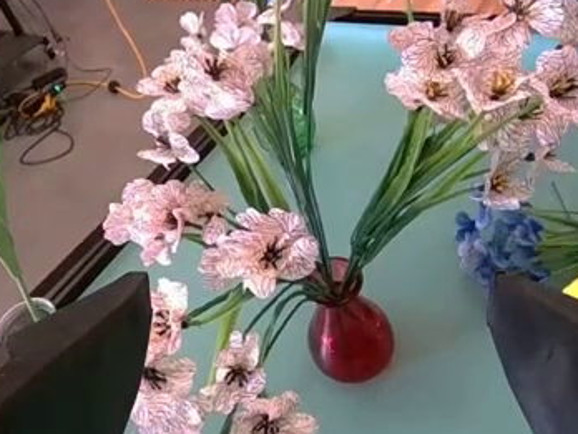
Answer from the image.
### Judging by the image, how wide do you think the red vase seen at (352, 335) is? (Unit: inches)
2.6 inches

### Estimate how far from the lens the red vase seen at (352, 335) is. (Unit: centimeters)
40.4 centimeters

